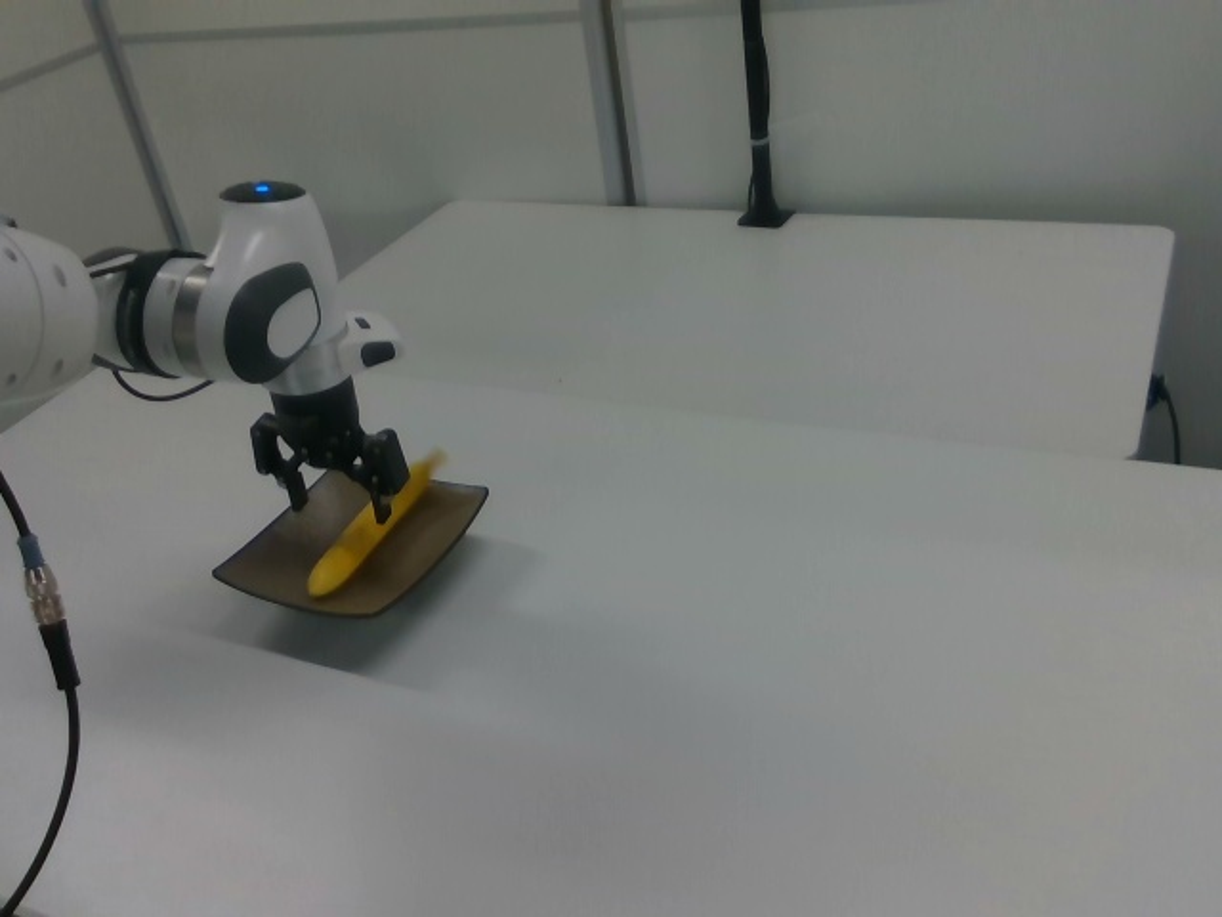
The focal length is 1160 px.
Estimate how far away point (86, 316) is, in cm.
70.5
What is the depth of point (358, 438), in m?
1.096
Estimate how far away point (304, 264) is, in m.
0.961
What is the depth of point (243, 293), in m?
0.894
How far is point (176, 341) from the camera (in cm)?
90.2
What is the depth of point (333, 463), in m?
1.102
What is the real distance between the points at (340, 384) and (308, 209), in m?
0.172
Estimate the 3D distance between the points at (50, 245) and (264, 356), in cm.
22.5
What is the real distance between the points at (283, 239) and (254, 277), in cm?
5.0
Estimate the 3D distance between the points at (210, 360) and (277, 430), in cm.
22.1
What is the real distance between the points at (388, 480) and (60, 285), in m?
0.452
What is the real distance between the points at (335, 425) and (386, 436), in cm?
5.0
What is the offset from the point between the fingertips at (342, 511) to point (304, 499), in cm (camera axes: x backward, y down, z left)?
-1.2, -1.1, 4.2
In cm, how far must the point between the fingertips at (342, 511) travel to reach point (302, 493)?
4.6
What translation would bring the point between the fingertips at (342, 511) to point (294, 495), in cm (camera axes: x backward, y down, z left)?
0.8, -1.6, 4.6
